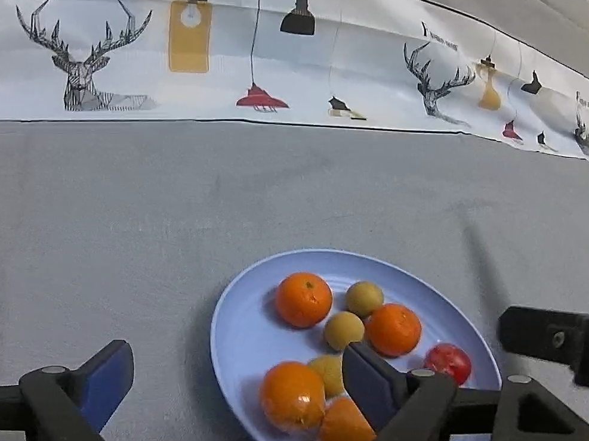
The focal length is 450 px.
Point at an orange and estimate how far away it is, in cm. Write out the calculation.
Position in the image: (305, 300)
Edges: (283, 319), (323, 279)
Apparent size = √((323 - 283)² + (319 - 279)²) = 57 px
True size ≈ 3.7 cm
Depth = focal length · true size / apparent size = 450 · 3.7 / 57 = 29.2 cm
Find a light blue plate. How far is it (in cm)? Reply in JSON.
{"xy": [252, 339], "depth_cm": 27.8}
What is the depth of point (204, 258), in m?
0.343
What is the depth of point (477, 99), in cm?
78.3
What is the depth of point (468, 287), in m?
0.376
